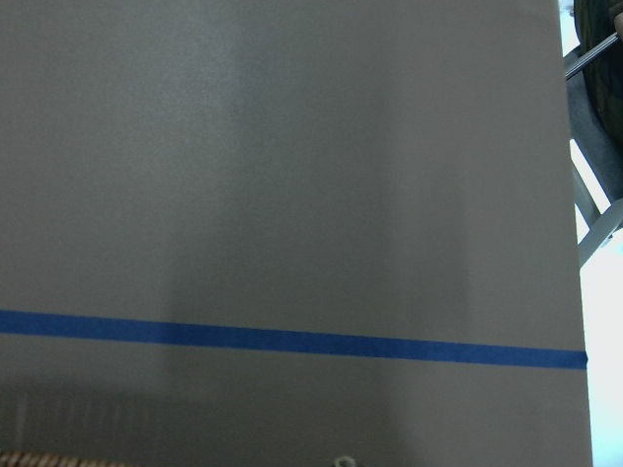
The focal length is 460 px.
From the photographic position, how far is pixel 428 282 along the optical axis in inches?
9.86

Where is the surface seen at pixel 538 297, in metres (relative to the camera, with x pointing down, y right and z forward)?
(0.037, 0.131, 0.262)

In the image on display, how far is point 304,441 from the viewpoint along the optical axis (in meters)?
0.221

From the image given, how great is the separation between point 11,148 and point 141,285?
0.304 feet

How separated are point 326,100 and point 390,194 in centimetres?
6.6

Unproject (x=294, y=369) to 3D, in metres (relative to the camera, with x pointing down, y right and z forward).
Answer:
(0.068, -0.008, 0.227)

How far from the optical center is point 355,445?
0.738 ft

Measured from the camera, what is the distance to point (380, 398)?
9.13 inches

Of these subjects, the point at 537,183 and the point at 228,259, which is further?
the point at 537,183

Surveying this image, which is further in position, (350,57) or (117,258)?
(350,57)

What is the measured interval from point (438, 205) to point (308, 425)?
0.138 metres

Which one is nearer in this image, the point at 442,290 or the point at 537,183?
the point at 442,290

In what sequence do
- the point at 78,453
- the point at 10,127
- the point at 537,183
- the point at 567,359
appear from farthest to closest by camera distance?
the point at 537,183 > the point at 567,359 > the point at 10,127 > the point at 78,453

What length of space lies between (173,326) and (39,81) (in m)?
0.142

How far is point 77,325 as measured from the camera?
211 mm

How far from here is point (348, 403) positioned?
0.228 meters

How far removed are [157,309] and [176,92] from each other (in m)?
0.115

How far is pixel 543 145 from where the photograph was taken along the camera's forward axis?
284mm

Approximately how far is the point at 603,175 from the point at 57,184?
2.912ft

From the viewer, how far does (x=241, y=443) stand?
0.215 metres

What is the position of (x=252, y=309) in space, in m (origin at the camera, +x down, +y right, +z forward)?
(0.038, -0.030, 0.228)

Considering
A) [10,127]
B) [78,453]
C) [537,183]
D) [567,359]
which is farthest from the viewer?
[537,183]

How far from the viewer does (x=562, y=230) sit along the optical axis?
0.901 feet
